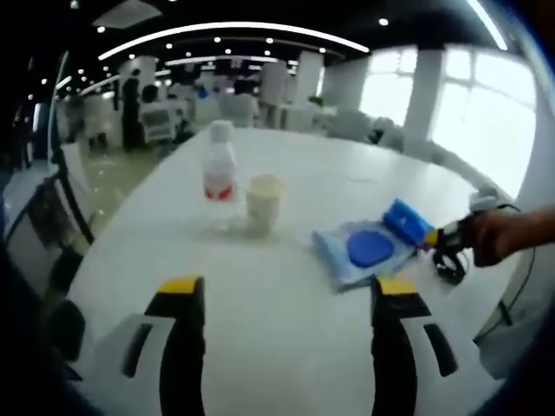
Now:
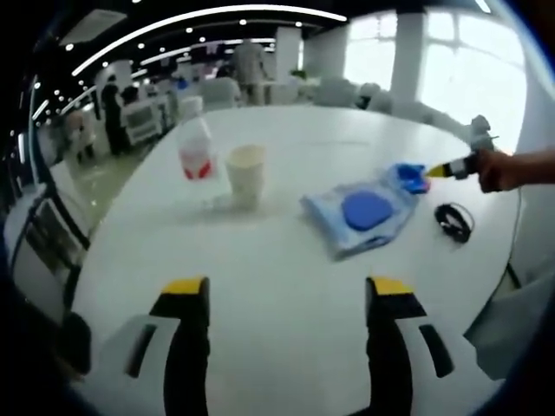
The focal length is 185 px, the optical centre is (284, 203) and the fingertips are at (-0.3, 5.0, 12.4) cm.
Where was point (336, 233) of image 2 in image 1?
[340, 268]
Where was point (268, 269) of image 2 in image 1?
[274, 295]
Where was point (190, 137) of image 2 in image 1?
[216, 159]
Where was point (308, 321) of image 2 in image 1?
[306, 346]
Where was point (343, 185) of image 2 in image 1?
[351, 223]
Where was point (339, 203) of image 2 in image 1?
[345, 240]
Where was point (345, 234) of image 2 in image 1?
[348, 269]
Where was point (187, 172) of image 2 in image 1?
[208, 191]
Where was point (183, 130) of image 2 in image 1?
[210, 151]
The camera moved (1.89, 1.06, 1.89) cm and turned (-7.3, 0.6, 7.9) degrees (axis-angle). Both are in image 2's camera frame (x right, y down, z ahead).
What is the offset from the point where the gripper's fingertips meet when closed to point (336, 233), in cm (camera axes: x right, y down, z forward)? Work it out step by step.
Match in image 1: (340, 268)
Lens distortion: small
With the camera's turn undone = (340, 268) rotated by (7.3, -0.6, -7.9) degrees = (343, 235)
Parallax in x = 343 − 336 = 7 px, too small to triangulate
Estimated depth ≈ 24.2 cm
Right of the camera ≈ 7.1 cm
Down from the camera ≈ 4.1 cm
From the fingertips = (right, down, depth) − fingertips = (7.1, 4.1, 24.2) − (-0.3, 5.0, 12.4) = (7.4, -0.9, 11.8) cm
Between the fingers? no
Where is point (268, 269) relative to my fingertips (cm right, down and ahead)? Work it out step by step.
Match in image 1: (274, 295)
Lens distortion: too large to triangulate
Estimated depth ≈ 21.2 cm
Right of the camera ≈ -1.9 cm
Down from the camera ≈ 8.0 cm
From the fingertips = (right, down, depth) − fingertips = (-1.9, 8.0, 21.2) − (-0.3, 5.0, 12.4) = (-1.6, 3.0, 8.8) cm
Between the fingers? no
